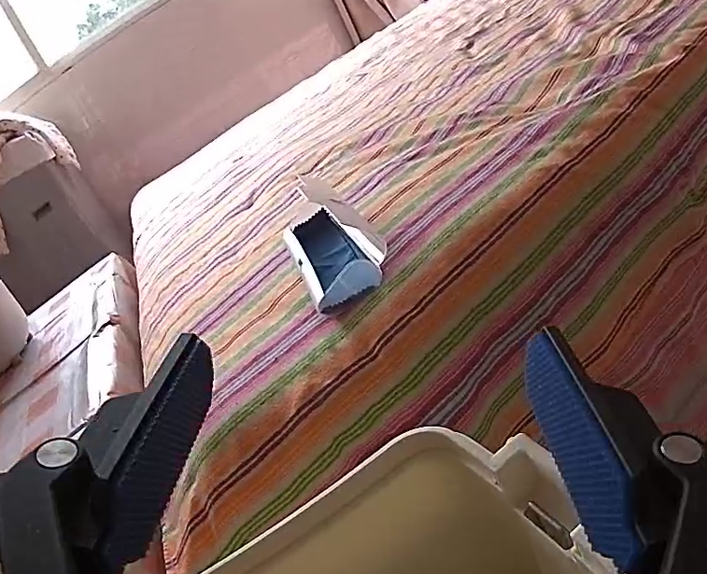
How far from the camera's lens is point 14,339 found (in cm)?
83.9

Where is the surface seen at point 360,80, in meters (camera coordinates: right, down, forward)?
(0.012, -0.411, 1.100)

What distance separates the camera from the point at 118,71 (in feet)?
8.195

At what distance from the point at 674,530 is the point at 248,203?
0.784 m

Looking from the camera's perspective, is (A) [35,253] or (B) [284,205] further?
(A) [35,253]

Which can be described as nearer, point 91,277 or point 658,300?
point 658,300

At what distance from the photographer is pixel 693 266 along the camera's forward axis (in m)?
0.454

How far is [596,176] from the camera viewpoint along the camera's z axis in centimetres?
41.3

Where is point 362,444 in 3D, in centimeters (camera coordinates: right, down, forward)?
(0.6, 10.4, 36.8)

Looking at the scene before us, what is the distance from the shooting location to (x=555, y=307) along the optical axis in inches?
16.01

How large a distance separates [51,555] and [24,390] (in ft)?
2.549

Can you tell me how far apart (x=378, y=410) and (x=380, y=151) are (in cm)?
36.7

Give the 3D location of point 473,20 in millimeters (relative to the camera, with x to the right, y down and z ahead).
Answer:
(241, -529, 1044)

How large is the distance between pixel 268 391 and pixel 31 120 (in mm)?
2157

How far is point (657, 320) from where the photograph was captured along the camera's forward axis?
44.8 centimetres

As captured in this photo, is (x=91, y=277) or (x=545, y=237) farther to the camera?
(x=91, y=277)

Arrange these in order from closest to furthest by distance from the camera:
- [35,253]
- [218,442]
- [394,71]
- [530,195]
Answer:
[218,442] < [530,195] < [394,71] < [35,253]

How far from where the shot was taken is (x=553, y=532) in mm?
216

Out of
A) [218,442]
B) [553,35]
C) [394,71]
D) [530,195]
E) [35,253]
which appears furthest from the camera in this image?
[35,253]

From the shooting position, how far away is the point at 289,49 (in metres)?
2.779

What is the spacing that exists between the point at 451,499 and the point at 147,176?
8.907ft

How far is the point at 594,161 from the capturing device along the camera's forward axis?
0.416 metres

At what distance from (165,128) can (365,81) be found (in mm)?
1896
